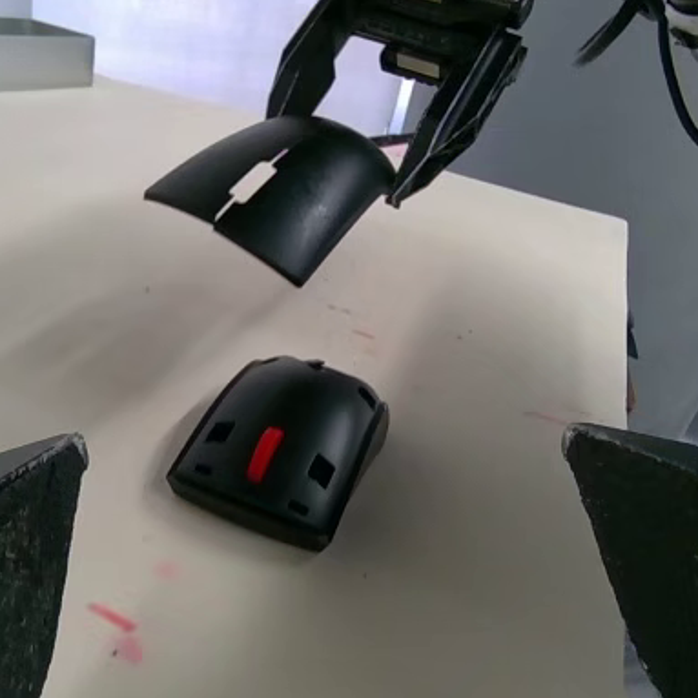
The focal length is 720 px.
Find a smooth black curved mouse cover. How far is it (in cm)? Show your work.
Position in the image: (272, 460)
Endpoints: (211, 407), (354, 483)
Span in pixels = √((354 - 211)² + (483 - 407)²) = 162 px
Physical span ≈ 5.6 cm
Distance = focal length × physical span / span in pixels = 720 × 5.6 / 162 = 24.9 cm
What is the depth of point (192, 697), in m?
0.17
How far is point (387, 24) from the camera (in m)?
0.28
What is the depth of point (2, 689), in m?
0.07
